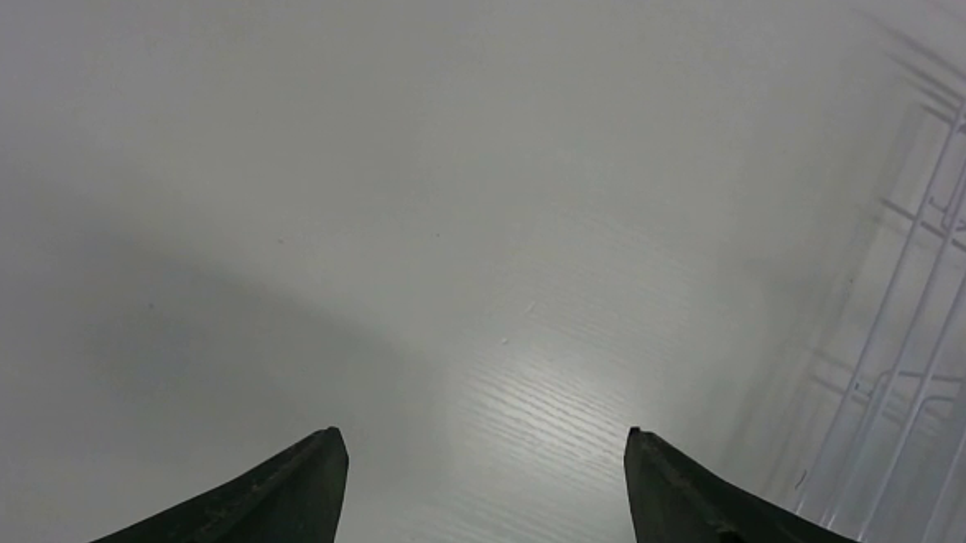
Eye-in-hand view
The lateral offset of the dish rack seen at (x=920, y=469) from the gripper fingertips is 24.4 cm to the right.
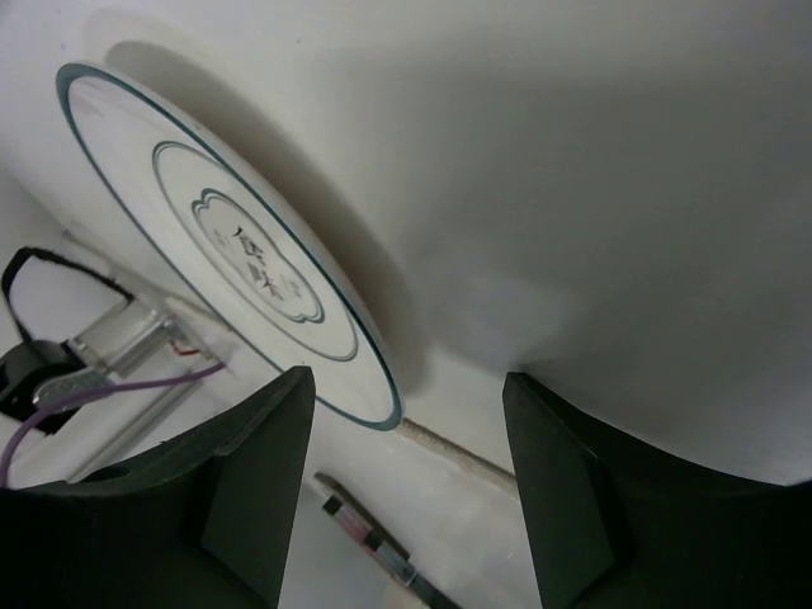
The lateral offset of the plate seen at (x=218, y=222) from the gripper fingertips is 7.7 cm to the left.
